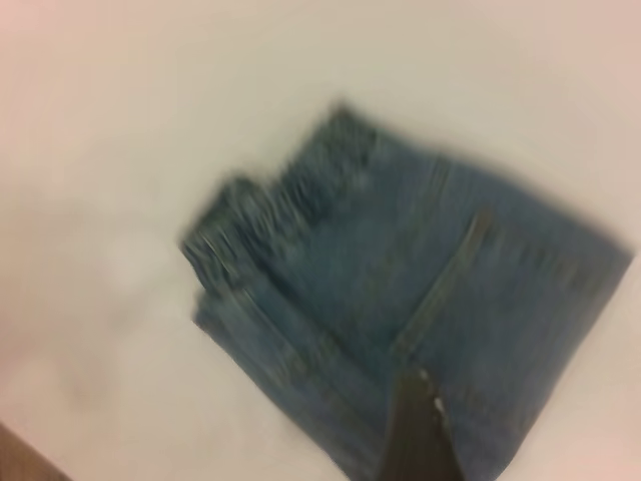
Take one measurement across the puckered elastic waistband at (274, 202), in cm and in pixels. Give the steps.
Actual span ≈ 17.2 cm
Opposite edges: (193, 266), (370, 127)
Span in pixels = sqrt((370 - 193)^2 + (266 - 127)^2) = 225 px
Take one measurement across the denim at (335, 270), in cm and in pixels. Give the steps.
Actual span ≈ 28.5 cm
Opposite edges: (216, 198), (546, 399)
Span in pixels = sqrt((546 - 216)^2 + (399 - 198)^2) = 386 px
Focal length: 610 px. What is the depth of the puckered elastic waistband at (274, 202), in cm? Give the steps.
Depth = focal length * actual span / span in pixels = 610 * 17.2 / 225 = 46.6 cm
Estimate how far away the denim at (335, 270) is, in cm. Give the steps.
Depth = focal length * actual span / span in pixels = 610 * 28.5 / 386 = 45.0 cm
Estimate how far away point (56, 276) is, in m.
0.457
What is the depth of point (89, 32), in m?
0.466
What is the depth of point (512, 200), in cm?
46.3
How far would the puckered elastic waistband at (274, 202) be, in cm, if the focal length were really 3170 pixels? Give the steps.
Depth = focal length * actual span / span in pixels = 3170 * 17.2 / 225 = 242.3 cm
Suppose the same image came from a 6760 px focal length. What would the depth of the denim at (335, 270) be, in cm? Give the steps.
Depth = focal length * actual span / span in pixels = 6760 * 28.5 / 386 = 499.1 cm
